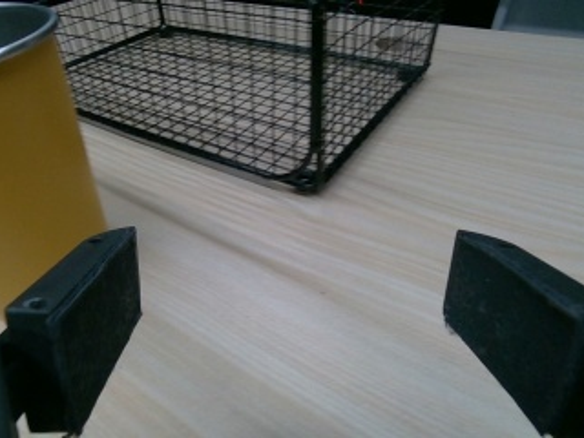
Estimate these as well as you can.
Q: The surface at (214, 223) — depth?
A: 8 in.
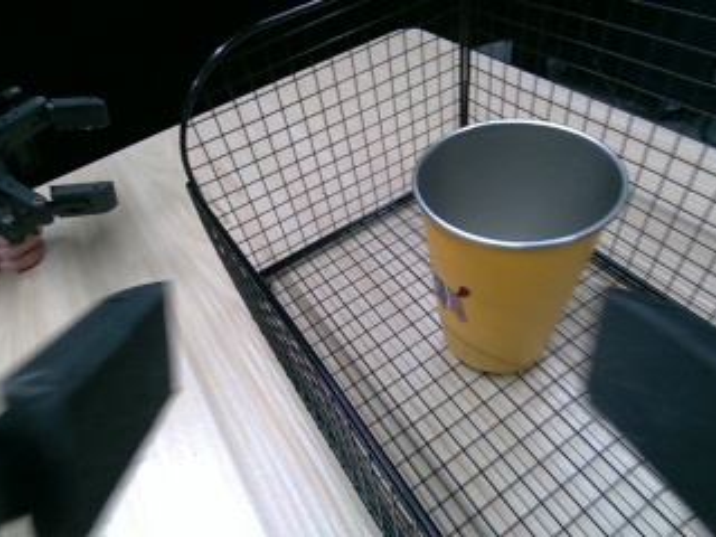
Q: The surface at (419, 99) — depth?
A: 19 in.
